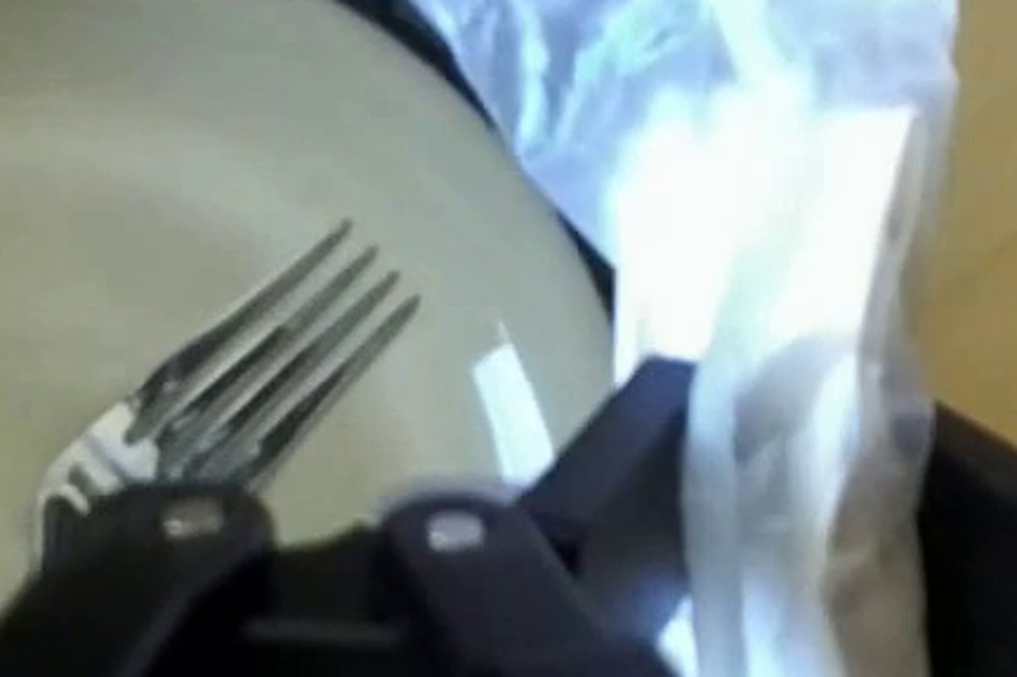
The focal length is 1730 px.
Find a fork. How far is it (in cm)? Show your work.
Position in the image: (225, 406)
Edge pixels: (170, 355), (273, 472)
Size in pixels = sqrt((273 - 170)**2 + (472 - 355)**2) = 156 px
Real size ~ 2.3 cm
Depth = focal length * real size / size in pixels = 1730 * 2.3 / 156 = 25.5 cm
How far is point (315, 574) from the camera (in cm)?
12.0
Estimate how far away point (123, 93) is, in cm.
25.6
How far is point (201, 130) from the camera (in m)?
0.259
